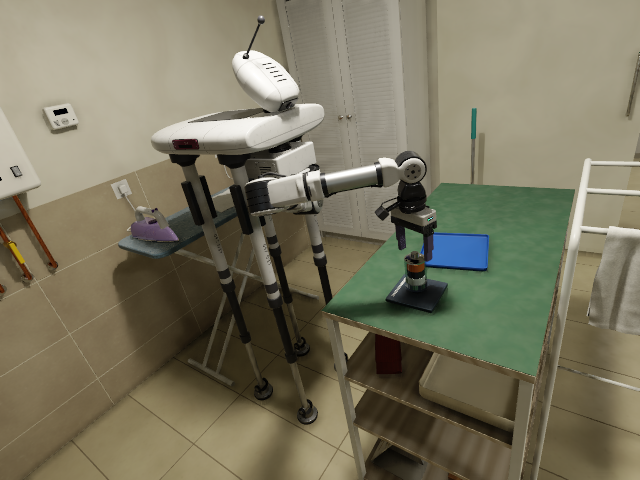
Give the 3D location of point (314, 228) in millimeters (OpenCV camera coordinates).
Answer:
(-23, -48, 1514)

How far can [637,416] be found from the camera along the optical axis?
144.0 centimetres

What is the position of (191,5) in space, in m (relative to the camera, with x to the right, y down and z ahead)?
(-0.705, -1.286, 1.988)

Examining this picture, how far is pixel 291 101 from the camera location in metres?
1.117

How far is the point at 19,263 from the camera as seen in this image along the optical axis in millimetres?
1484

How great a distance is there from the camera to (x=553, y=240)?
1133 mm

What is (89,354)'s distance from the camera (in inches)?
71.12

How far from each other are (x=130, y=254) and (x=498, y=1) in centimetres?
249.0

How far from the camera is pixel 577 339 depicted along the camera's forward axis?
1.820 metres

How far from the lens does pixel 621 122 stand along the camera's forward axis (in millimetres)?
2022

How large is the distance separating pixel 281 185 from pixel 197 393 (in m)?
1.526

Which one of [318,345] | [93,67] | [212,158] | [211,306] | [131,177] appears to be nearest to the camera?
[93,67]

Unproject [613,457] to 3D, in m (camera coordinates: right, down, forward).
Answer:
(1.074, 0.796, 1.326)

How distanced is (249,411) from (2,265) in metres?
1.235

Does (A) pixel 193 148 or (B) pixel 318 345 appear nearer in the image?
(A) pixel 193 148

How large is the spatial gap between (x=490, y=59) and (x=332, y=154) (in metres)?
1.194

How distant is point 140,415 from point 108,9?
6.453 ft

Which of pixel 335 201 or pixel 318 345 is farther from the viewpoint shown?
pixel 335 201

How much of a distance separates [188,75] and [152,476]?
1.995 m

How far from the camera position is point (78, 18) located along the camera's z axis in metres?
1.575

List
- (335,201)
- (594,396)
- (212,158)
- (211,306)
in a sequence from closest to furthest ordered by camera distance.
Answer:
(594,396), (212,158), (211,306), (335,201)

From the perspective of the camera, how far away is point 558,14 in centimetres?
196.2

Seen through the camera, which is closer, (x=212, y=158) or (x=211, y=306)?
(x=212, y=158)
